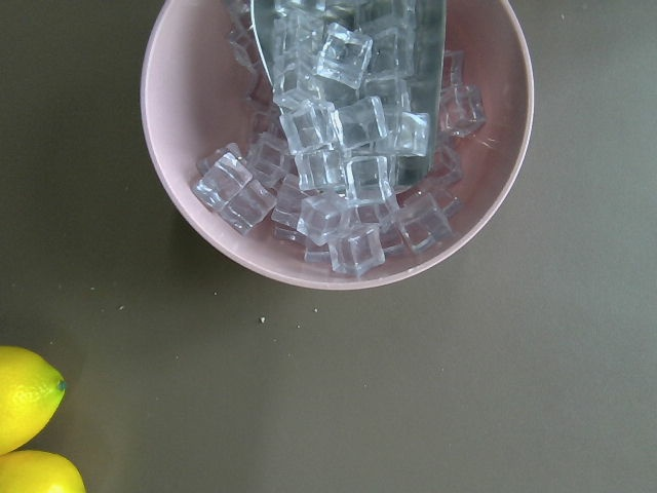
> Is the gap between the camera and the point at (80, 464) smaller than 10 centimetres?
no
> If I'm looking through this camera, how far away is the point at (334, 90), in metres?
Approximately 0.251 metres.
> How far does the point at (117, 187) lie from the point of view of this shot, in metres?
0.335 metres, roughly.
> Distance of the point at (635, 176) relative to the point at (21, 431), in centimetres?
~43.5 centimetres
